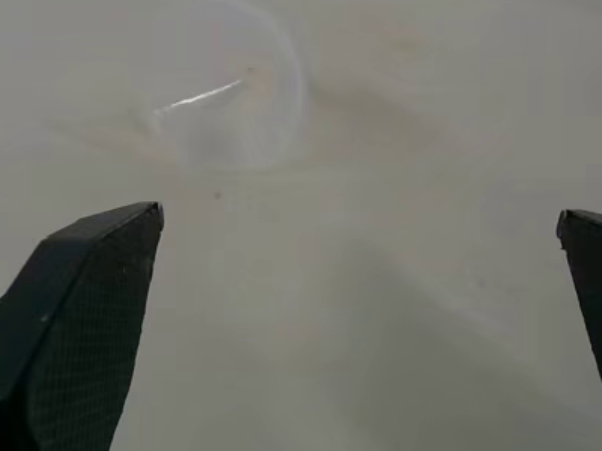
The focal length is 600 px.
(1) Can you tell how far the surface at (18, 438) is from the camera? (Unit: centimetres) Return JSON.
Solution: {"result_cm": 5.9}
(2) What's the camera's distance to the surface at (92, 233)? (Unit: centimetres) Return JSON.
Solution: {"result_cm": 7.7}
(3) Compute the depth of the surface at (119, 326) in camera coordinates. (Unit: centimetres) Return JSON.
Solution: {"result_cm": 8.4}
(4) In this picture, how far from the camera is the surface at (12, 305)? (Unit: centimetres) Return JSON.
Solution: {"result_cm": 6.5}
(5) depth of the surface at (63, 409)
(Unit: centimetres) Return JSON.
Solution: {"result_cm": 6.6}
